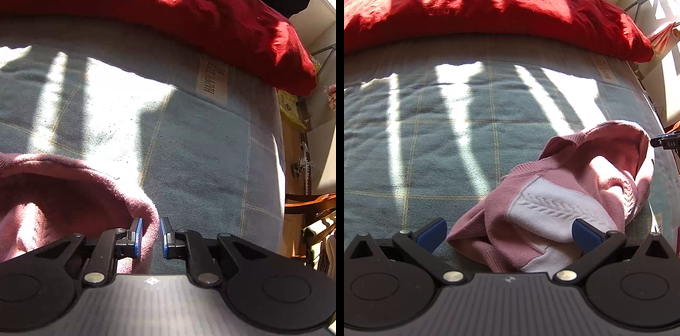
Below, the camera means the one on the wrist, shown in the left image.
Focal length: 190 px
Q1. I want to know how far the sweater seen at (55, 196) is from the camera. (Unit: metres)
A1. Around 0.197 metres.

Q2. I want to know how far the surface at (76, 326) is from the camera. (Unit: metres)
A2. Around 0.032 metres.

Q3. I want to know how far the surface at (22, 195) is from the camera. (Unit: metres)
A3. Around 0.184 metres.

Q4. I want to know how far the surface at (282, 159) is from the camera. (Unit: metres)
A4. Around 0.450 metres.

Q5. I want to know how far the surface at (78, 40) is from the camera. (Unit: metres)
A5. Around 0.331 metres.

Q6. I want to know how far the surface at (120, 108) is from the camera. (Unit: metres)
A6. Around 0.315 metres.

